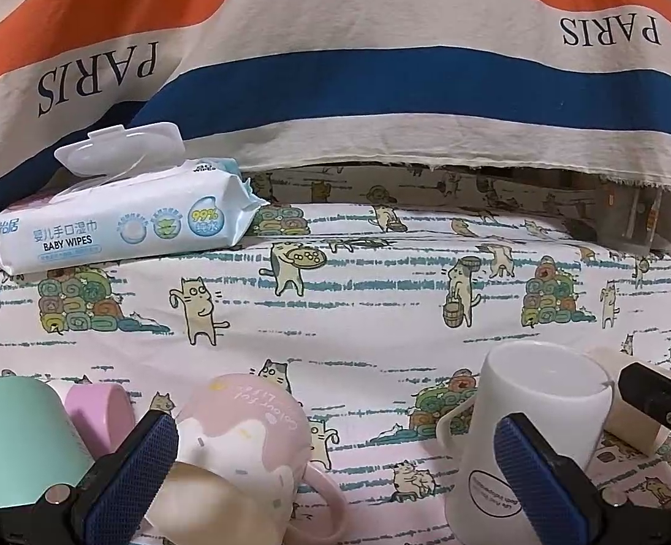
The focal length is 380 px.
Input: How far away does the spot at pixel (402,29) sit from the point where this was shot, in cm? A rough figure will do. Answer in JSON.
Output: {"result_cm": 28}
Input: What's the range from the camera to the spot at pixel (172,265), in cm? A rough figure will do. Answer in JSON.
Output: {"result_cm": 24}
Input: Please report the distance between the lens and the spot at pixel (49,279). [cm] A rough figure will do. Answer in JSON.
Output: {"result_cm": 22}
